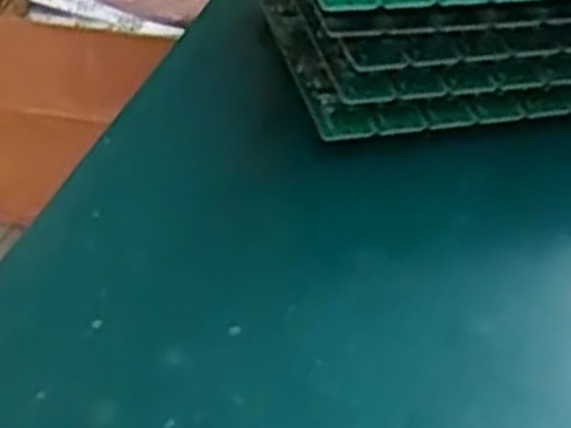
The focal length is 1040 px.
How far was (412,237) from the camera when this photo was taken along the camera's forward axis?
1.278 feet

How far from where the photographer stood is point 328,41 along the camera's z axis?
43.4cm

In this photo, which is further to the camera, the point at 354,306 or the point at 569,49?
the point at 569,49

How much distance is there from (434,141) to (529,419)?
146 mm

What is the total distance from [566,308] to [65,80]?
3.225 ft

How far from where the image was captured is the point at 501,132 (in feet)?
1.42

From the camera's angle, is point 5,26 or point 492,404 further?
point 5,26

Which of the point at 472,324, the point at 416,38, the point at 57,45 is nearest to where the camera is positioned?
the point at 472,324

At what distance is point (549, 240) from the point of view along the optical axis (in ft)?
1.28

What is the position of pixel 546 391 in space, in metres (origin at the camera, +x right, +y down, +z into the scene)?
(0.082, 0.056, 0.322)

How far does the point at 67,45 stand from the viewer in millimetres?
1254

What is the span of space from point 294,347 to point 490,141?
0.14 meters

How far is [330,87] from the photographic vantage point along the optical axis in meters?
0.43

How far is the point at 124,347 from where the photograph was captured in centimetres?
33.7

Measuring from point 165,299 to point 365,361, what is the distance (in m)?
0.07

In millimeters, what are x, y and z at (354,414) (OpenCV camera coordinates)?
(21, 61, 317)

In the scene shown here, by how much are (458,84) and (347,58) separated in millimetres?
46

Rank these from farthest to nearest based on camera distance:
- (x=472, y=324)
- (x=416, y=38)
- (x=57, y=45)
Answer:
(x=57, y=45) > (x=416, y=38) > (x=472, y=324)

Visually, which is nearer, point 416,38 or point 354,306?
point 354,306

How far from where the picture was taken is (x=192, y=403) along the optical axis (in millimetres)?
318

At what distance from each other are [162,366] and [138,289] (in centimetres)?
3.5

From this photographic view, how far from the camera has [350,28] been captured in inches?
15.53

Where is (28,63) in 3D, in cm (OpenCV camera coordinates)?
(-30.5, -17.8, 126.4)
